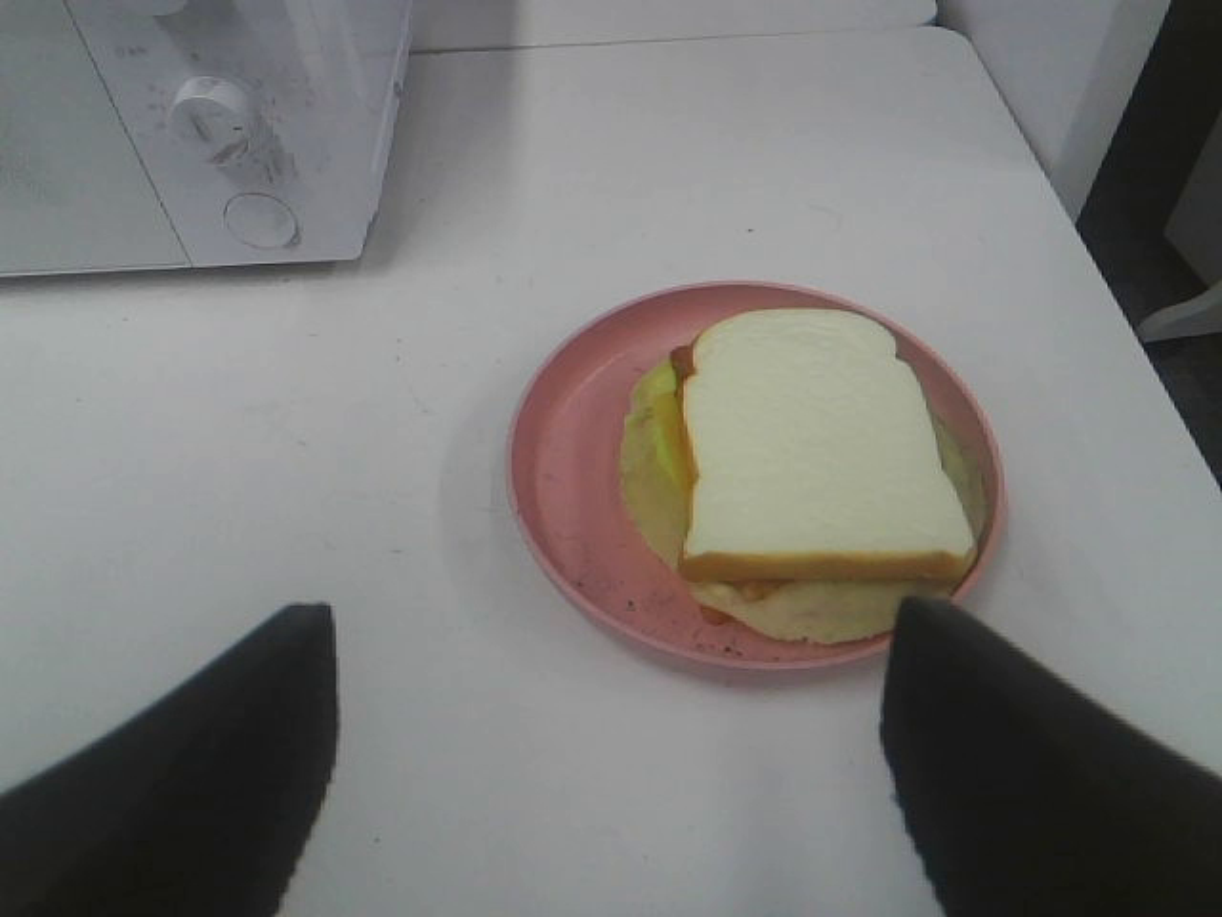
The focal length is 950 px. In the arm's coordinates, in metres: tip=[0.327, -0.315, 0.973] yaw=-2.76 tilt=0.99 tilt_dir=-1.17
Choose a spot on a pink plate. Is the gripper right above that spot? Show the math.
Pink plate: at (564, 476)
Where the gripper would land: below the picture
Error right in the picture: about -0.022 m
Error up in the picture: about 0.190 m
Picture right, in the arm's axes = (cos(yaw), sin(yaw)) = (cos(-2.76), sin(-2.76)) = (-0.928, -0.372)
Picture up, in the arm's axes = (-sin(yaw), cos(yaw)) = (0.372, -0.928)
Move = error right * picture right + error up * picture up = -0.022 * (-0.928, -0.372) + 0.190 * (0.372, -0.928) = (0.091, -0.168) m
Goal = tip + move = (0.327, -0.315) + (0.091, -0.168) = (0.418, -0.483) m
Distance to move = sqrt(0.091^2 + (-0.168)^2) = 0.191 m
Lined up (within 0.02 m)? 0.191 >= 0.02, so no
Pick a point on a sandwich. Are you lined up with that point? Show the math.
Sandwich: at (823, 449)
Where the gripper would land: below the picture
Error right in the picture: about 0.087 m
Error up in the picture: about 0.170 m
Picture right, in the arm's axes = (cos(yaw), sin(yaw)) = (cos(-2.76), sin(-2.76)) = (-0.928, -0.372)
Picture up, in the arm's axes = (-sin(yaw), cos(yaw)) = (0.372, -0.928)
Move = error right * picture right + error up * picture up = 0.087 * (-0.928, -0.372) + 0.170 * (0.372, -0.928) = (-0.017, -0.190) m
Goal = tip + move = (0.327, -0.315) + (-0.017, -0.190) = (0.310, -0.505) m
Distance to move = sqrt((-0.017)^2 + (-0.190)^2) = 0.191 m
Lined up (within 0.02 m)? 0.191 >= 0.02, so no
